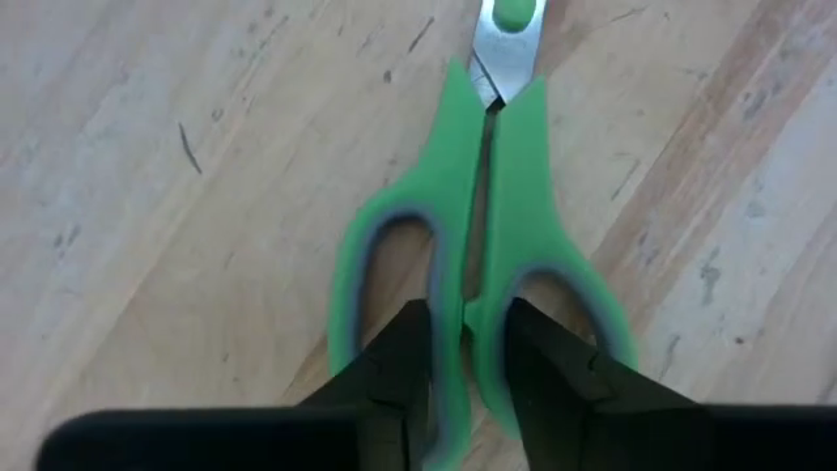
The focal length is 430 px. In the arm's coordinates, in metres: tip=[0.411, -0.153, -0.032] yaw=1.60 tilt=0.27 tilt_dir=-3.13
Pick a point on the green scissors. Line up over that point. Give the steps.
Green scissors: pixel (530, 247)
Where the gripper would land: (461, 314)
Error right in the image ≈ 0.014 m
Error up in the image ≈ 0.019 m
Image right, in the arm's axes = (cos(yaw), sin(yaw)) = (cos(1.60), sin(1.60)) = (-0.029, 1.000)
Image up, in the arm's axes = (-sin(yaw), cos(yaw)) = (-1.000, -0.029)
Move = error right × image right + error up × image up = 0.014 × (-0.029, 1.000) + 0.019 × (-1.000, -0.029) = (-0.019, 0.013) m
Goal = tip + move = (0.411, -0.153) + (-0.019, 0.013) = (0.392, -0.140) m
Length of the move = √((-0.019)² + 0.013²) = 0.023 m
Lined up before moving (within 0.02 m)? 0.023 ≥ 0.02, so no
